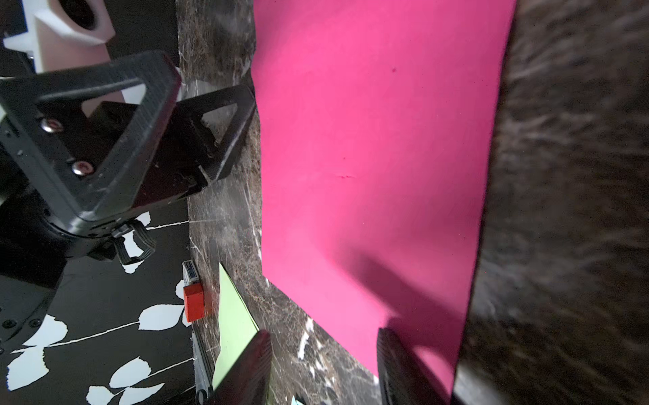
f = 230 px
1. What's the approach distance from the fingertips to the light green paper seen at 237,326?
~113 mm
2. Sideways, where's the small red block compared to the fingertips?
238 mm to the left
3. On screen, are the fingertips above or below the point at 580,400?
above
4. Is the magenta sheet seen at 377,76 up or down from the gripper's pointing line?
up
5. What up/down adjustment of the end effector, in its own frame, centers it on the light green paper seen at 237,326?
142 mm down
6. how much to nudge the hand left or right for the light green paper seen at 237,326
97 mm to the left
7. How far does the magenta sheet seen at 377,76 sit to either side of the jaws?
20 mm to the right
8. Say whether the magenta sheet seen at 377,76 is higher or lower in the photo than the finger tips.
higher
